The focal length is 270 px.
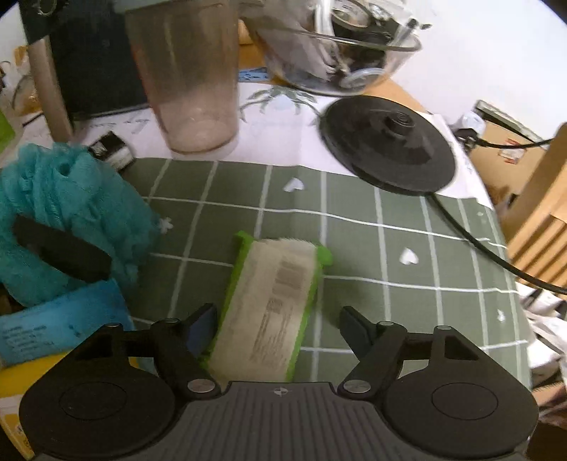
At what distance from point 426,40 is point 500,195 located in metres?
0.457

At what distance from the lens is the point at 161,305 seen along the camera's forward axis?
0.507ft

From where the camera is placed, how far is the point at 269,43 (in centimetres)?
21.5

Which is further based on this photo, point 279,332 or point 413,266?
point 413,266

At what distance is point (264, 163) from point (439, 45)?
502 millimetres

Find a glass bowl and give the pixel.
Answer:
[337,46]

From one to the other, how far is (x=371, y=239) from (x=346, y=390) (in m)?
0.142

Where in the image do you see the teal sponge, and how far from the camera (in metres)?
(60, 213), 0.093 metres

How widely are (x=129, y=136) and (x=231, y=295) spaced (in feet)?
0.687

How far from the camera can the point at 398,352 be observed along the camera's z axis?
78 millimetres

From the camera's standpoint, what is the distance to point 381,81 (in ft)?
0.808

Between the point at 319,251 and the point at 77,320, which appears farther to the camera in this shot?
the point at 319,251

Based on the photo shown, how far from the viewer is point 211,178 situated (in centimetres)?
20.4

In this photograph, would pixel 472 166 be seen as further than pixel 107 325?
Yes

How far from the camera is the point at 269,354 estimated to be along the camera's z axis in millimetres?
129

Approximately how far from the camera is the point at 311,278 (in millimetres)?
148

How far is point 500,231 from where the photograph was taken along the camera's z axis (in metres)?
0.201

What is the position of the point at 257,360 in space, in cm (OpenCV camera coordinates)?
(-1.2, 5.9, 12.7)

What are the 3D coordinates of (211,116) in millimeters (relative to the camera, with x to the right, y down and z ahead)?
(-50, -94, 174)

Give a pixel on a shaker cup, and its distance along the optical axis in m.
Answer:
[184, 75], 0.137 m
